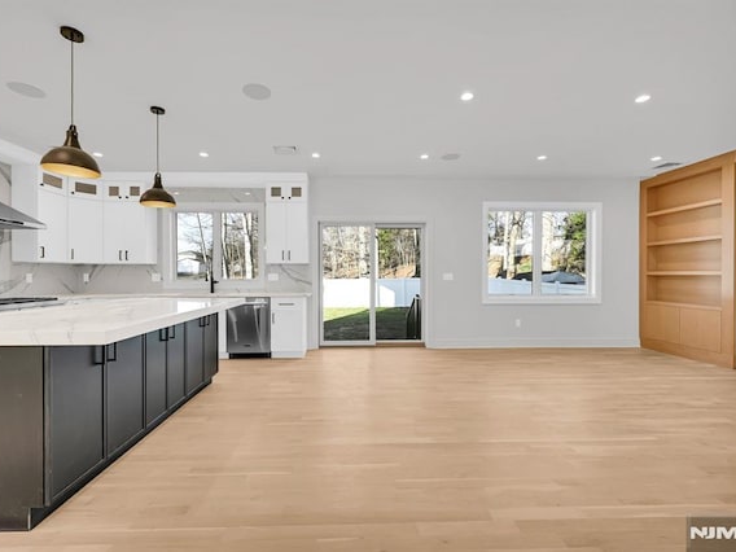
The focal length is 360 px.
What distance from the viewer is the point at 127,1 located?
76.8 inches

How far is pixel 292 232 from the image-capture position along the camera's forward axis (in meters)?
5.28

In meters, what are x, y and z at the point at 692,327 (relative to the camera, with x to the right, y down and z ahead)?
(4.46, 0.71, 5.11)

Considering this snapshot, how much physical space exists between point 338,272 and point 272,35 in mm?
3816

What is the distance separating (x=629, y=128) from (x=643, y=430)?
3.06m

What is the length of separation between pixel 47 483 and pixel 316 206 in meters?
4.62

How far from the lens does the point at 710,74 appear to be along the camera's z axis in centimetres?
288

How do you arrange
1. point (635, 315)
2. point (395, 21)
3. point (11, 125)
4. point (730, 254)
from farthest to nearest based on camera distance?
point (635, 315) → point (730, 254) → point (11, 125) → point (395, 21)

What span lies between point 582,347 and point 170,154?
666 centimetres

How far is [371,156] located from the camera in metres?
4.67

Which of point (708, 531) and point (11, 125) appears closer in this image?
point (708, 531)

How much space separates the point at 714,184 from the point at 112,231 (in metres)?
8.45

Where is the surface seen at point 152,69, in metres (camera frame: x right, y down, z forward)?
(-1.61, -1.54, 2.58)

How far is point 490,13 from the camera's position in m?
2.14

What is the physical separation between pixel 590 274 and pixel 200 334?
5.93m

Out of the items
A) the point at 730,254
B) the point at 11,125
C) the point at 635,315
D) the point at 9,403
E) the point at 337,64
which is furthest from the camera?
the point at 635,315

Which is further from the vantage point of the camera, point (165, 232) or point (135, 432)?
point (165, 232)

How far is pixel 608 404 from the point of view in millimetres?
3268

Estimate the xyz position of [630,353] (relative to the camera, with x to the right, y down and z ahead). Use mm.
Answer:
(3895, 1149, 5484)

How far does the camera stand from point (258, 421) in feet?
9.18

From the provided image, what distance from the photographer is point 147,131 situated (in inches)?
146

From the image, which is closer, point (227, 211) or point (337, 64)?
point (337, 64)

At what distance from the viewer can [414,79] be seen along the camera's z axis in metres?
2.83
